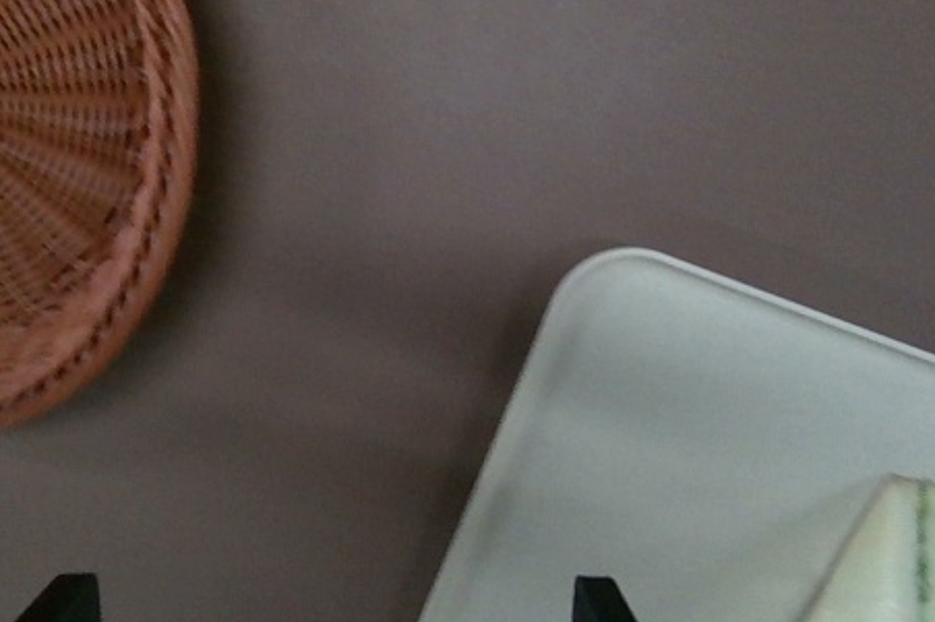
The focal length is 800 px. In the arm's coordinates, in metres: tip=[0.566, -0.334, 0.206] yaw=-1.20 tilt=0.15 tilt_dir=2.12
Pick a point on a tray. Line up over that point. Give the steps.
Tray: at (644, 443)
Going straight down, the gripper lands at: (440, 359)
Error right in the image ≈ 0.090 m
Error up in the image ≈ -0.036 m
Image right, in the arm's axes = (cos(yaw), sin(yaw)) = (cos(-1.20), sin(-1.20)) = (0.362, -0.932)
Image up, in the arm's axes = (-sin(yaw), cos(yaw)) = (0.932, 0.362)
Move = error right · image right + error up · image up = 0.090 · (0.362, -0.932) + (-0.036) · (0.932, 0.362) = (-0.001, -0.097) m
Goal = tip + move = (0.566, -0.334) + (-0.001, -0.097) = (0.565, -0.431) m
Length of the move = √((-0.001)² + (-0.097)²) = 0.097 m
Lined up to begin with (within 0.02 m)? 0.097 ≥ 0.02, so no
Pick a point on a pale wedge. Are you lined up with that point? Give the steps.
Pale wedge: at (892, 620)
Going straight down, the gripper lands at: (440, 359)
Error right in the image ≈ 0.181 m
Error up in the image ≈ -0.092 m
Image right, in the arm's axes = (cos(yaw), sin(yaw)) = (cos(-1.20), sin(-1.20)) = (0.362, -0.932)
Image up, in the arm's axes = (-sin(yaw), cos(yaw)) = (0.932, 0.362)
Move = error right · image right + error up · image up = 0.181 · (0.362, -0.932) + (-0.092) · (0.932, 0.362) = (-0.020, -0.202) m
Goal = tip + move = (0.566, -0.334) + (-0.020, -0.202) = (0.546, -0.536) m
Length of the move = √((-0.020)² + (-0.202)²) = 0.203 m
Lined up (within 0.02 m)? 0.203 ≥ 0.02, so no
